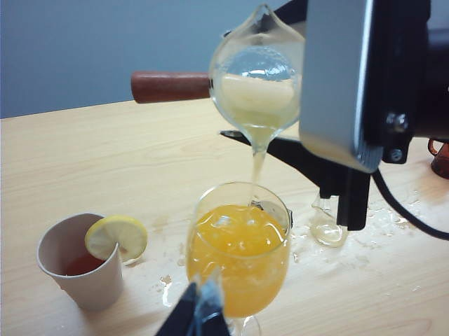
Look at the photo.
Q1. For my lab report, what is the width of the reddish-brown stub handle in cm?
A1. 1.6 centimeters.

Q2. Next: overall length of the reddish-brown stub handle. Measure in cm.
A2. 4.4 centimeters.

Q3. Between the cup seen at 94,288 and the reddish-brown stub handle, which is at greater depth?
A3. The cup.

